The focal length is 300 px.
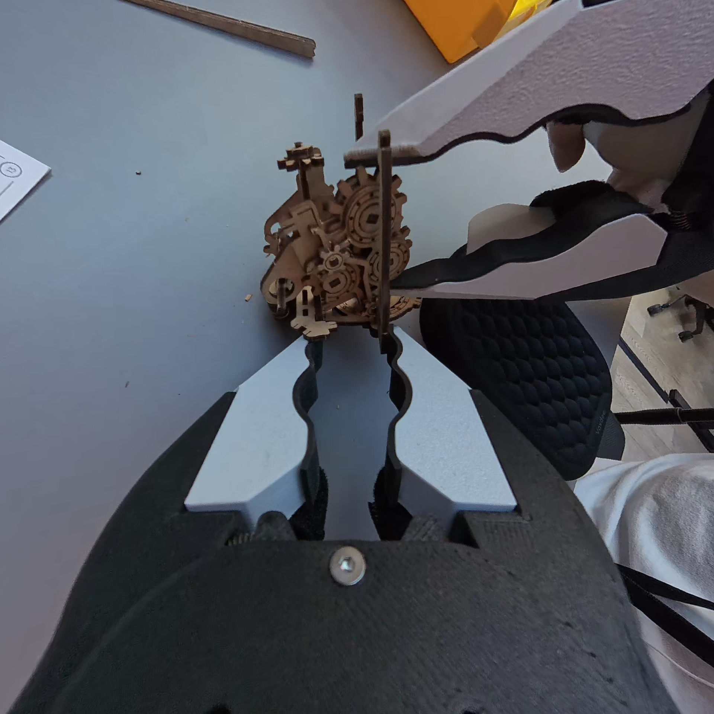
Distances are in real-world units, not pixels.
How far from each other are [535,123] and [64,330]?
17.8 centimetres

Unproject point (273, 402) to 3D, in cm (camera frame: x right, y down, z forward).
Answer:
(-2.5, 1.4, 9.0)

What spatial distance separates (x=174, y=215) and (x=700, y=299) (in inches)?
15.16

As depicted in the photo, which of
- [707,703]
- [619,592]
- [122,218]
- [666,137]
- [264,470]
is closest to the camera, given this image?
[619,592]

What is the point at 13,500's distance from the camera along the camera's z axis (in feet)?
0.343

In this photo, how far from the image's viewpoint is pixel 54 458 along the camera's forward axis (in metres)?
0.111

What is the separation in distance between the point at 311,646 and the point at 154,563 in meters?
0.033

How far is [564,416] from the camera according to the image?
0.699 feet

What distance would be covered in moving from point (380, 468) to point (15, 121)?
226 millimetres

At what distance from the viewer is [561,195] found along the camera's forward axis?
0.126 metres

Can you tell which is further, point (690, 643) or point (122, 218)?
point (690, 643)

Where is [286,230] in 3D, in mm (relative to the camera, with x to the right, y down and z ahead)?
(-26, -45, 108)

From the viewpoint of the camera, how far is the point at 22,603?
0.331 feet

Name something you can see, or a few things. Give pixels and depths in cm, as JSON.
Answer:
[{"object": "wooden model", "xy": [332, 251], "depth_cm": 11.1}, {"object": "table", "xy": [116, 270], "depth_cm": 13.0}]

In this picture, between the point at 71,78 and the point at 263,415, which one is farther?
the point at 71,78

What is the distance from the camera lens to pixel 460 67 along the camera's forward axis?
8.0 cm

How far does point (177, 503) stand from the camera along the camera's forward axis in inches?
2.51

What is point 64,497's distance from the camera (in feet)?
0.362
